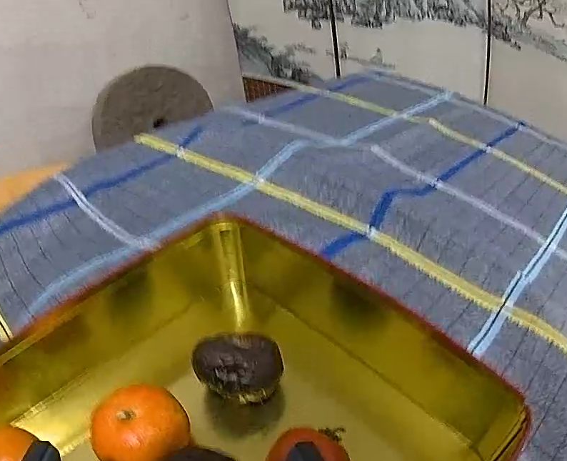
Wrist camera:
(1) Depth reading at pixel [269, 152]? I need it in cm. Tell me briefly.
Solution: Looking through the camera, pixel [269, 152] is about 38.6 centimeters away.
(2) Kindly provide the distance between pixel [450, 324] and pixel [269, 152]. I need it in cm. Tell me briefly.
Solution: The 3D distance between pixel [450, 324] and pixel [269, 152] comes to 22.3 centimeters.
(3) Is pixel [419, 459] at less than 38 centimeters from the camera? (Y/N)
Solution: Y
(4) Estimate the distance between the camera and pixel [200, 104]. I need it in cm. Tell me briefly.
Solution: The depth of pixel [200, 104] is 159.6 centimeters.
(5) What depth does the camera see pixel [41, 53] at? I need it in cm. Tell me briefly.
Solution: The camera's distance to pixel [41, 53] comes out to 125.8 centimeters.
